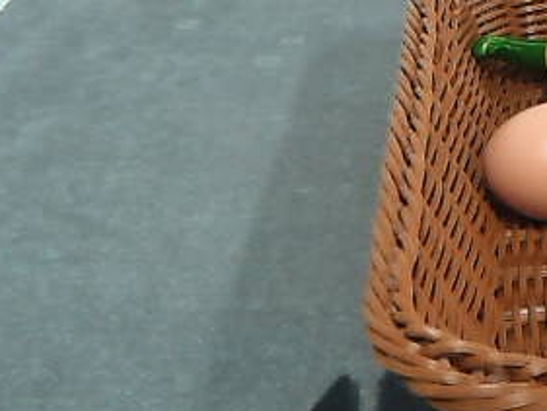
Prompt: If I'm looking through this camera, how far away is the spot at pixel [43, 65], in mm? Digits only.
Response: 519

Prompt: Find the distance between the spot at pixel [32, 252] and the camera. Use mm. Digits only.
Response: 367

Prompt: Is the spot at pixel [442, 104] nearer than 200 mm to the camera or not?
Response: No

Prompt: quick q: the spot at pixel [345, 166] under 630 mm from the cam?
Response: Yes

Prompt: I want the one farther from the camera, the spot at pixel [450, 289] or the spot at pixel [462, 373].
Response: spot at pixel [450, 289]

